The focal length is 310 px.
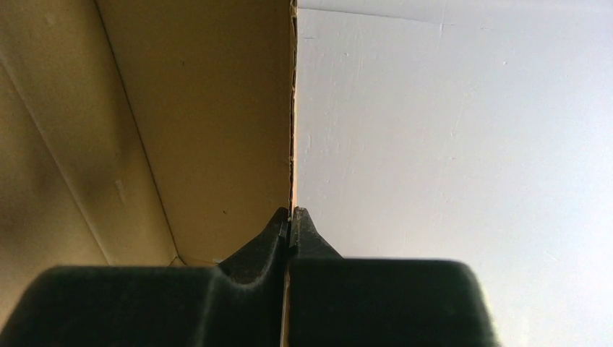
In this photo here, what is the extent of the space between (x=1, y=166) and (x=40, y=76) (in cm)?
3.5

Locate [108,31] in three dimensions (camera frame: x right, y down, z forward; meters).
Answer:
(-0.088, -0.064, 0.137)

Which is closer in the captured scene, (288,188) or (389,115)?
(288,188)

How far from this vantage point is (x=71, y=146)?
0.129 meters

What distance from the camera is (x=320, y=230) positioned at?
58.4cm

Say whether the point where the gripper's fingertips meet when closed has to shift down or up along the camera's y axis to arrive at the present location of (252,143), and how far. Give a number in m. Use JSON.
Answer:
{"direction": "up", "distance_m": 0.034}

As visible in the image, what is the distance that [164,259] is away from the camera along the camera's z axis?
0.670ft

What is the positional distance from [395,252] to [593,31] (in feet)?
1.495

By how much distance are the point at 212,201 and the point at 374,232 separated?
17.53 inches

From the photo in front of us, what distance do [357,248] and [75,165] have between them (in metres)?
0.510

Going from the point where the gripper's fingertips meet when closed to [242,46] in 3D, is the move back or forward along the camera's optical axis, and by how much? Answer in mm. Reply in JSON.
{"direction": "back", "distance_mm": 19}

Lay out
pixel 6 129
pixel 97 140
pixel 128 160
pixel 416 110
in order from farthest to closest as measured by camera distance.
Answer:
pixel 416 110 > pixel 128 160 > pixel 97 140 > pixel 6 129

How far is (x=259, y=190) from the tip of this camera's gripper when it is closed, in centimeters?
2.5

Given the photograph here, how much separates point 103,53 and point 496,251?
24.79 inches

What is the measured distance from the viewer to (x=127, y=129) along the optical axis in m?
0.158

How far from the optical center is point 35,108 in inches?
4.44

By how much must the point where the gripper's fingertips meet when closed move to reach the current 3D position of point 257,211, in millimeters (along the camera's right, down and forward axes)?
(-19, 1, 22)

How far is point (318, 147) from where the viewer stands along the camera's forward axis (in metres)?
0.549

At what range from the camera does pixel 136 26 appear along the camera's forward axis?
133mm

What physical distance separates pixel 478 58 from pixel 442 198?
0.762 ft

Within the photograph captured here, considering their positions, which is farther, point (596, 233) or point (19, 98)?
point (596, 233)

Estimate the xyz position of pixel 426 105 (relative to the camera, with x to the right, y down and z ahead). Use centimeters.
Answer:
(19.7, -11.7, 51.3)

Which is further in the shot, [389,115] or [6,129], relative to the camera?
[389,115]

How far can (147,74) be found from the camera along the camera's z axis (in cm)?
14.4

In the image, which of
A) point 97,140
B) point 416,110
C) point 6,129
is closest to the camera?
point 6,129

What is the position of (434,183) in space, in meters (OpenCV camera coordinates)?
(0.220, 0.013, 0.541)

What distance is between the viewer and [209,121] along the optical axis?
151 mm
